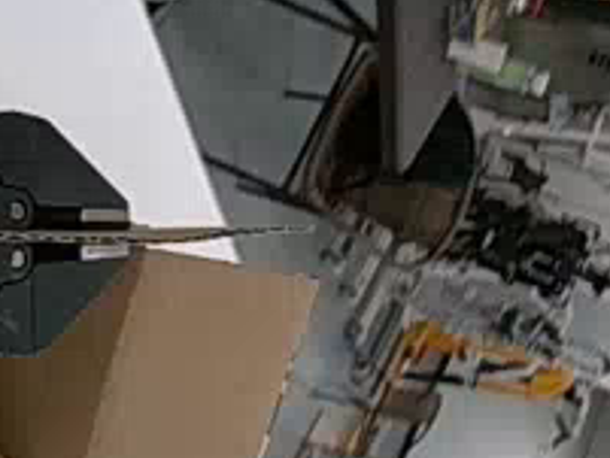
pixel (262, 128) compared to pixel (456, 298), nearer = pixel (262, 128)
pixel (429, 86) distance to camera (cm) = 119
depth reading for pixel (341, 113) (cm) = 170
